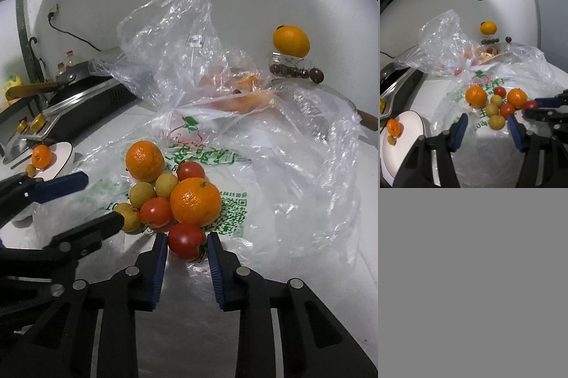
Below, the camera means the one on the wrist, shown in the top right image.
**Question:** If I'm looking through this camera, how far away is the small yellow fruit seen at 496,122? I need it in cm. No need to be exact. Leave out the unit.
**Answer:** 13

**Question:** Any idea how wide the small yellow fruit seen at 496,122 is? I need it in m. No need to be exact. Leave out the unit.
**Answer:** 0.03

